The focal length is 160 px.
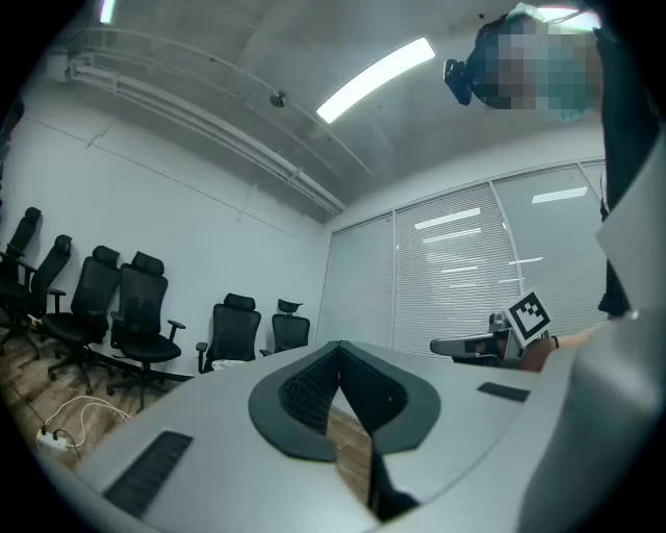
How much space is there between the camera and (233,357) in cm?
125.6

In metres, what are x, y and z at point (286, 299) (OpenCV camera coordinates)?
(-0.655, 0.465, 2.096)

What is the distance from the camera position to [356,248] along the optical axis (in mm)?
2045

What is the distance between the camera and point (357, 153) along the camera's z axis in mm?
2240

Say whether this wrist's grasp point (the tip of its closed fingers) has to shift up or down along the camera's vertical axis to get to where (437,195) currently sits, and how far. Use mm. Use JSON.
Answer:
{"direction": "up", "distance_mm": 796}

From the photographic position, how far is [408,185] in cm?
173.2

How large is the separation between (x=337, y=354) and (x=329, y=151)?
2947mm

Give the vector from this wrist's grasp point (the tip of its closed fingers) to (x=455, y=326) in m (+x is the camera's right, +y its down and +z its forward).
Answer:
(0.969, 0.437, 0.929)

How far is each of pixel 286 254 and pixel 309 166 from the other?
163.6cm

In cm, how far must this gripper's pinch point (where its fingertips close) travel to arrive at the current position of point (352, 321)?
174.3

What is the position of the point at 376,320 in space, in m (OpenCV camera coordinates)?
(0.433, 0.562, 1.543)

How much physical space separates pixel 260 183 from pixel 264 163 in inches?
16.23

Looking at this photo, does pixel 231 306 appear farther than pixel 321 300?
No

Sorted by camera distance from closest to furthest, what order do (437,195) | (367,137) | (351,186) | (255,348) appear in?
(437,195) → (255,348) → (367,137) → (351,186)

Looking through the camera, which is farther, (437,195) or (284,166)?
(284,166)

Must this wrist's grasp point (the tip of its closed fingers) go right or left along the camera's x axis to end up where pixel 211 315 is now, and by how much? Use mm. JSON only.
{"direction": "left", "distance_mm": 1338}

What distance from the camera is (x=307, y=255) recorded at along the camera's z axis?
244.5 cm

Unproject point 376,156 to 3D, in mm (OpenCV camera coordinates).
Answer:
(695, -1805, 2250)

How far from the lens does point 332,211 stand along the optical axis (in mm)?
2490

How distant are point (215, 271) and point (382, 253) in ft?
6.205

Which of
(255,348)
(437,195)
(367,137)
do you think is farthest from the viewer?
(367,137)

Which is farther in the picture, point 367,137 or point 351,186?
point 351,186

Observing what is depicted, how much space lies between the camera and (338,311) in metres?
1.922

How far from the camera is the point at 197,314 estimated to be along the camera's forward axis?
4.299 ft

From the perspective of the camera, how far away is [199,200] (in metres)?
1.427

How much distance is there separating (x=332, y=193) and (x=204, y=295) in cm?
247.5

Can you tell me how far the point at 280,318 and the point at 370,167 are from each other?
8.701 feet
